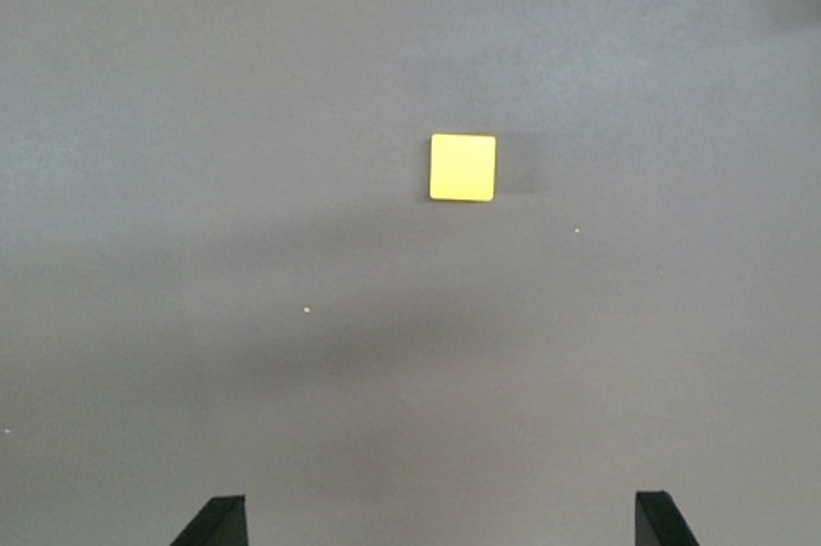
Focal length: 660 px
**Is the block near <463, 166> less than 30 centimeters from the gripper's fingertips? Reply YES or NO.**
NO

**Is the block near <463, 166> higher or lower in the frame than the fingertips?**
higher

